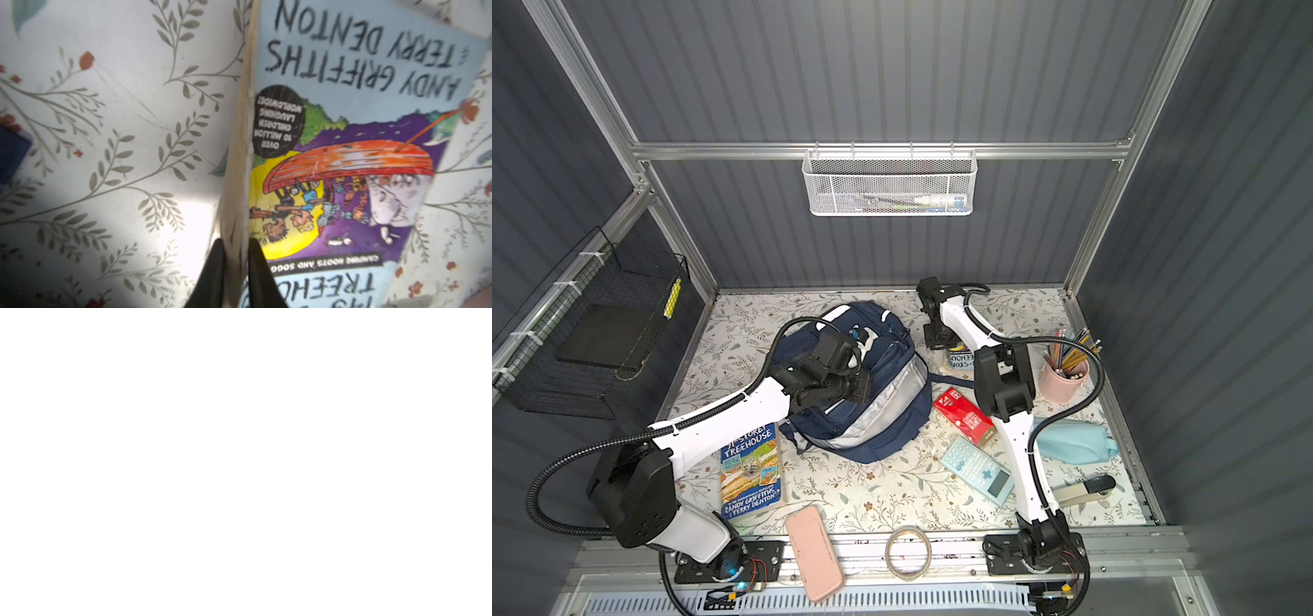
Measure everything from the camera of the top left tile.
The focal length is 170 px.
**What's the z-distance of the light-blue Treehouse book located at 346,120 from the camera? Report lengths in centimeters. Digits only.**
10.3

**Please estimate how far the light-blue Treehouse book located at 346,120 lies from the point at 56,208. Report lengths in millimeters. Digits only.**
174

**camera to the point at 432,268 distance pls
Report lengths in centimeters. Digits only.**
15.7

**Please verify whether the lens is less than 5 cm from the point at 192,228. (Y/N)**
N

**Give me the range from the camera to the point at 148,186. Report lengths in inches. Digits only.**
4.0

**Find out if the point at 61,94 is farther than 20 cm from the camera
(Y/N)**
N

